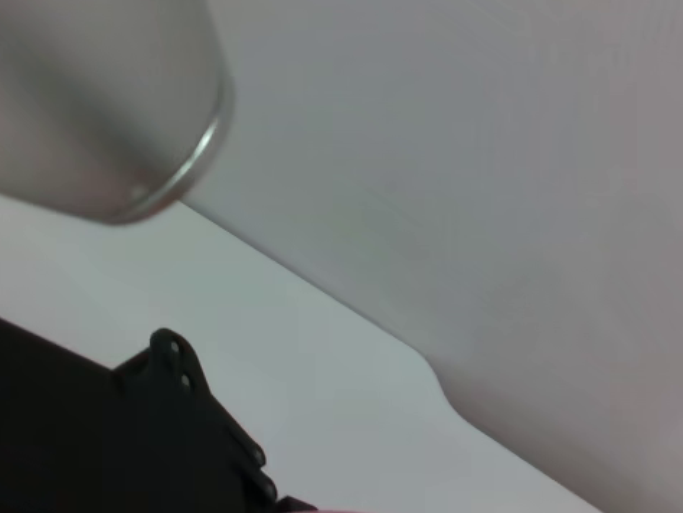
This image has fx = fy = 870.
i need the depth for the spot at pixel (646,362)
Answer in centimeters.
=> Approximately 41.5 centimeters
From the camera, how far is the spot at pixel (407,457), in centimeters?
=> Approximately 46.7 centimeters
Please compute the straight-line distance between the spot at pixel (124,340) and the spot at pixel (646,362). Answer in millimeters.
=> Approximately 299 millimeters
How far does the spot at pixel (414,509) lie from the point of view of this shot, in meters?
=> Approximately 0.440 meters
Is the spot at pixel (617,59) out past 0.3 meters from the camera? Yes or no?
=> Yes
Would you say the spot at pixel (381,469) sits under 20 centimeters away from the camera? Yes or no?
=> No
